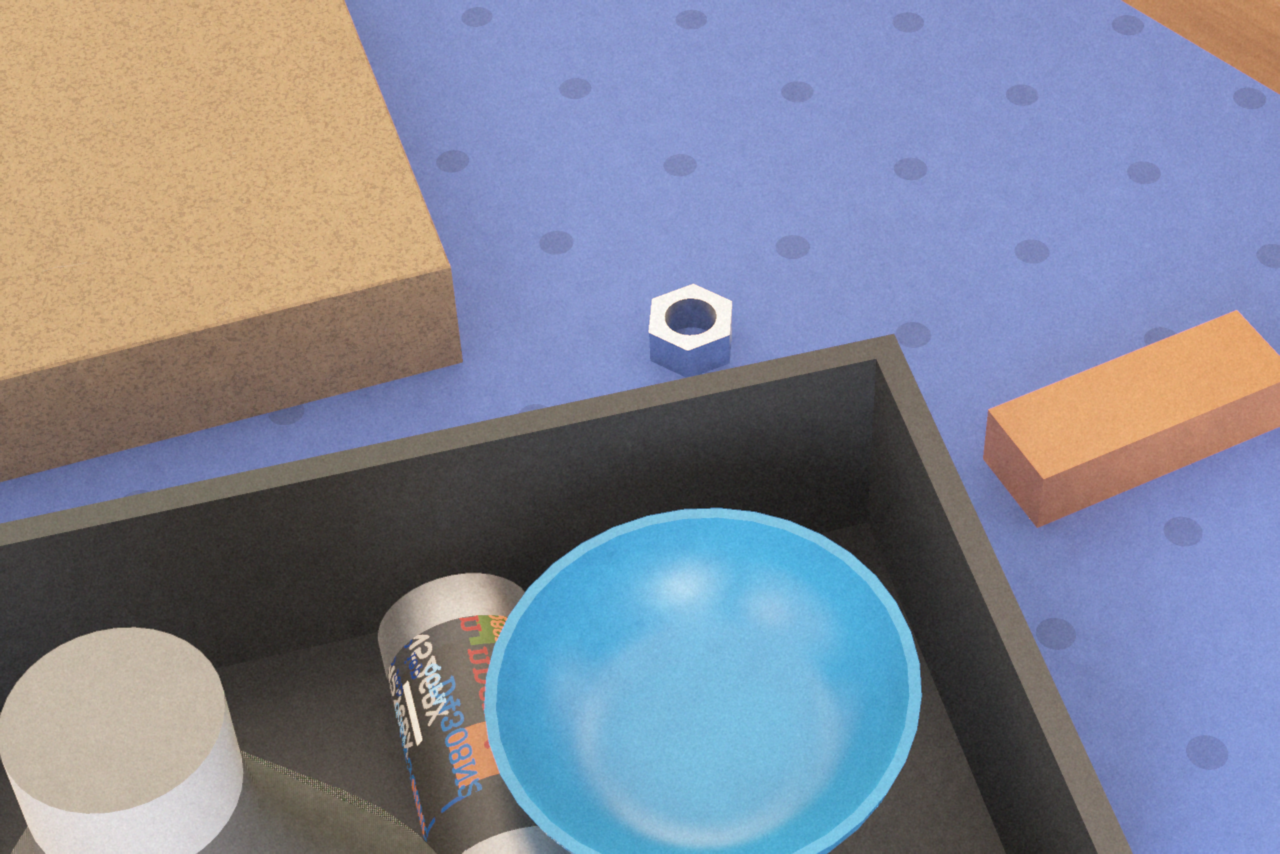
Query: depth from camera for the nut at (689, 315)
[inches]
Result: Approx. 31.5 inches.
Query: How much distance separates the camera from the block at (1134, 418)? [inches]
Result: Approx. 29.2 inches.
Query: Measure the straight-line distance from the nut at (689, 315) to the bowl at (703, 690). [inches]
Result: Approx. 7.0 inches.
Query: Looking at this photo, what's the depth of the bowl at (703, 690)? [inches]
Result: Approx. 25.9 inches.
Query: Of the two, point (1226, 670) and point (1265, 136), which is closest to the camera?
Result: Point (1226, 670).
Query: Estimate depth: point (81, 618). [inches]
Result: Approx. 26.9 inches.
